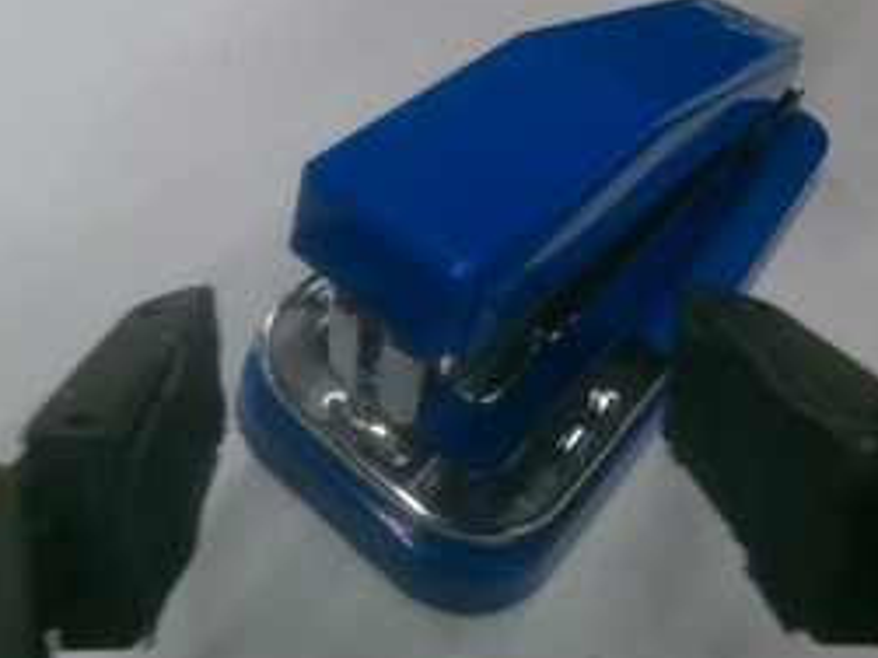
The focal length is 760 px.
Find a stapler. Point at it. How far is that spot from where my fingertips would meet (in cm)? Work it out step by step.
Where the fingertips would meet: pixel (435, 341), depth ≈ 11.4 cm
Stapler: pixel (585, 176), depth ≈ 8.7 cm
Ahead = object depth - fingertip depth = 8.7 - 11.4 = -2.7 cm
Right of the fingertips ≈ 1.5 cm
Down from the fingertips ≈ -2.1 cm
Distance = sqrt(ahead^2 + right^2 + down^2) = sqrt((-2.7)^2 + 1.5^2 + (-2.1)^2) = 3.7 cm
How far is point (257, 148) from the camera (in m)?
0.170
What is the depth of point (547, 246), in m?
0.084
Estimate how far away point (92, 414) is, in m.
0.067
